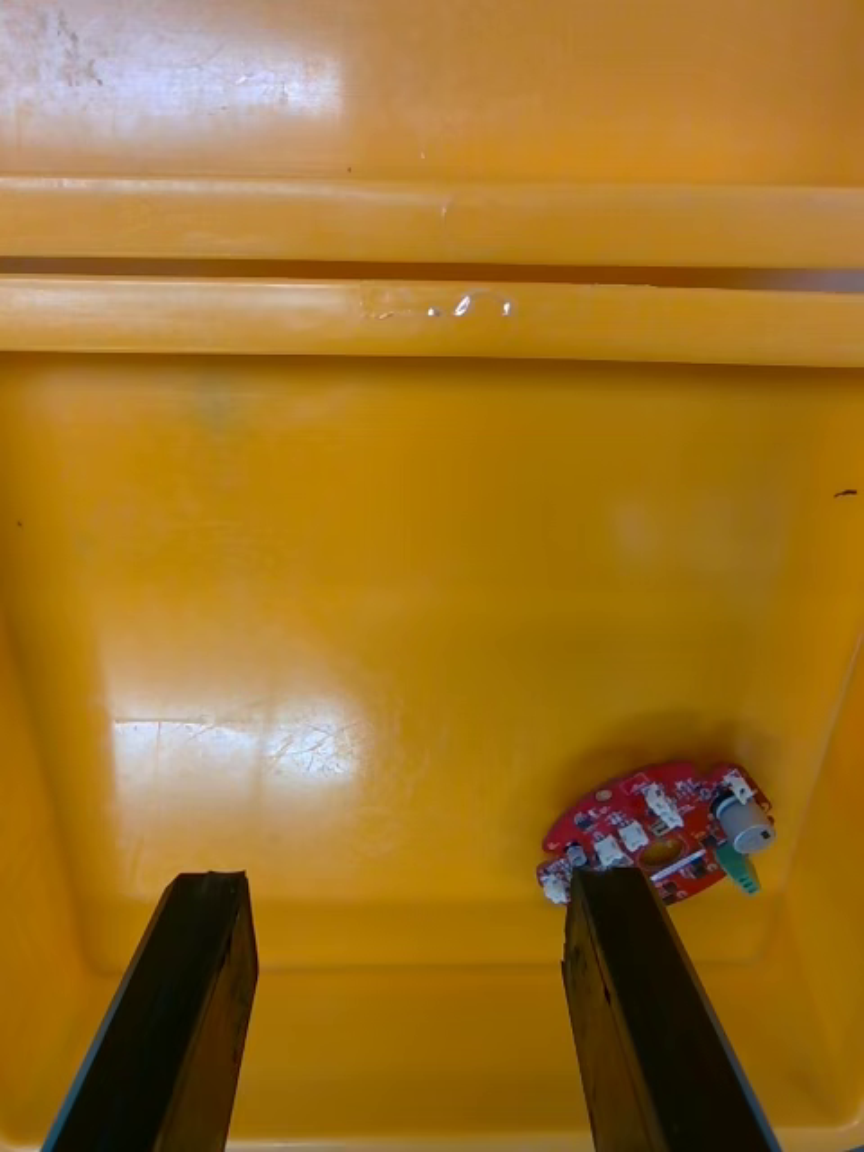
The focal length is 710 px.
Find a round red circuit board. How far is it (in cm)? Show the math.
Position in the image: (657, 832)
Endpoints: (544, 837), (775, 829)
Size in pixels = sqrt((775 - 544)^2 + (837 - 829)^2) = 231 px
Physical size: about 8.2 cm
Depth = focal length * physical size / size in pixels = 710 * 8.2 / 231 = 25.2 cm
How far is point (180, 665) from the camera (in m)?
0.25
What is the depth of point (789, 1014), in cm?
29.4
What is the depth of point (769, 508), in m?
0.23
